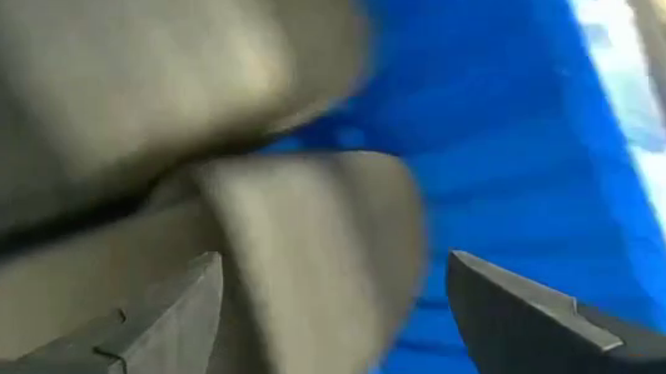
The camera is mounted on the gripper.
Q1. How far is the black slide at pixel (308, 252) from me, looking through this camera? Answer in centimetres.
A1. 14.8 cm or so.

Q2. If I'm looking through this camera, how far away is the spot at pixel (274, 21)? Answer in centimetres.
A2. The camera is 16.3 cm from the spot at pixel (274, 21).

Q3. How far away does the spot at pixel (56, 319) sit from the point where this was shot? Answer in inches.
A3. Roughly 4.6 in.

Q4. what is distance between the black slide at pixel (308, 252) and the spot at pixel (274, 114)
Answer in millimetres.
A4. My estimate is 57 mm.

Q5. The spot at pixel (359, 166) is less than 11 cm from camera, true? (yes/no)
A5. no

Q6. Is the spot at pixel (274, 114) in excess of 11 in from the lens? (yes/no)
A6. no

